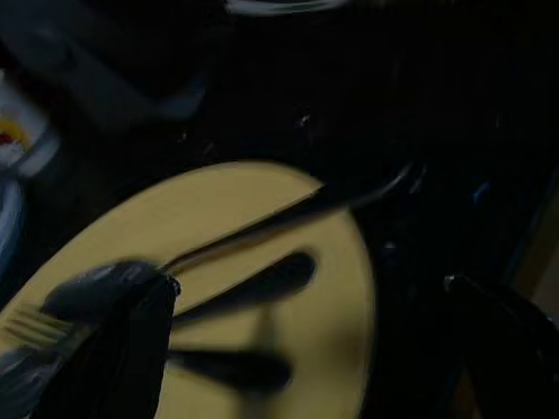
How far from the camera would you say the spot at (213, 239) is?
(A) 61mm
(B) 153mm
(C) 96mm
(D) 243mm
D
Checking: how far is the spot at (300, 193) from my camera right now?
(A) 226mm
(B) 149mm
A
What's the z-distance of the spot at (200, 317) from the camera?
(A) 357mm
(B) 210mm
B
